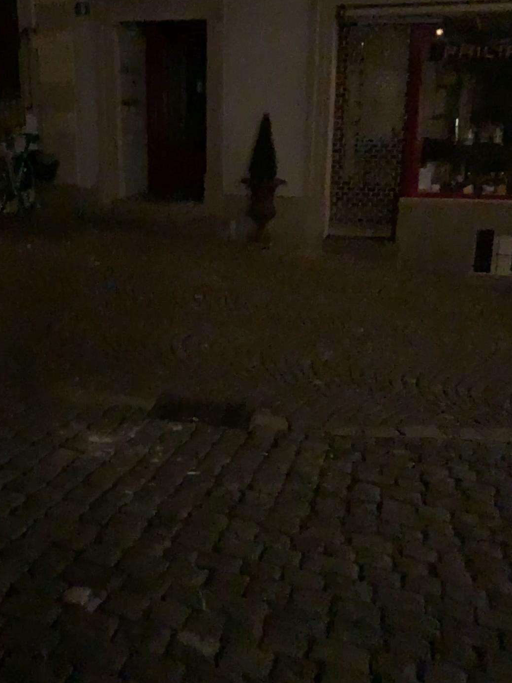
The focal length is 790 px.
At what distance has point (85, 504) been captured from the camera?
3.03 m

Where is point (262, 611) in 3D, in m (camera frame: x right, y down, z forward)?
(0.02, 0.84, 2.44)

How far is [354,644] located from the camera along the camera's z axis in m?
2.32

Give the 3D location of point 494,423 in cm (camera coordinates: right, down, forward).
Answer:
(136, 47, 454)

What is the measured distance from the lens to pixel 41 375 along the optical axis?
4515 mm

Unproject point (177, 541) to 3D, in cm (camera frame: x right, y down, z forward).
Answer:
(-28, 72, 284)

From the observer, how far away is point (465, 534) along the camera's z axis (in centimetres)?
313

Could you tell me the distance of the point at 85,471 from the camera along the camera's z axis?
3.34 m

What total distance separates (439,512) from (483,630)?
0.87 meters

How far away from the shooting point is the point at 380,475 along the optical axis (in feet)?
12.0

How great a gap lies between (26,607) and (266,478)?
1412 mm

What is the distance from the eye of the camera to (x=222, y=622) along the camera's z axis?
2357 millimetres

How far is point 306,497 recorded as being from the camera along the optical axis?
335 centimetres

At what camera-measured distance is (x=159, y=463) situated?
3.52m
